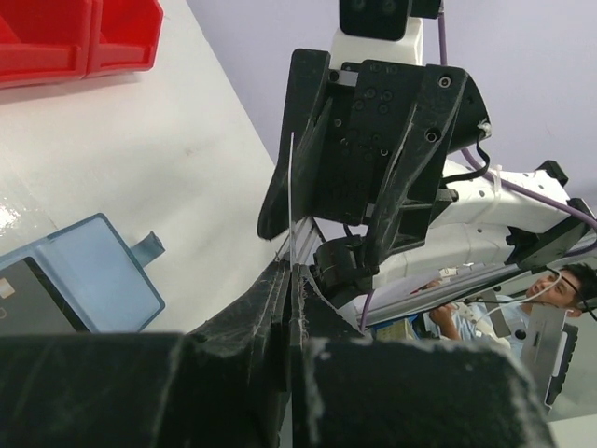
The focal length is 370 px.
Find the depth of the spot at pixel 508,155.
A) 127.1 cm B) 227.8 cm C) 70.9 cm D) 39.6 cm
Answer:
C) 70.9 cm
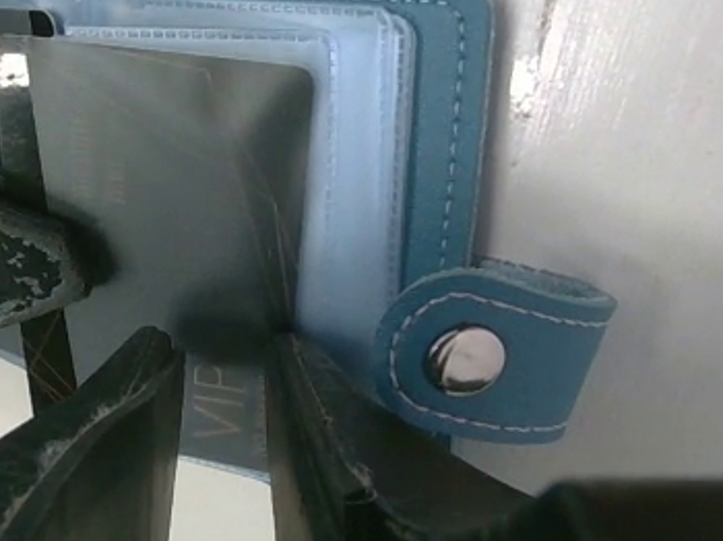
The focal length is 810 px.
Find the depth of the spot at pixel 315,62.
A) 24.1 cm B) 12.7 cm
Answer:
B) 12.7 cm
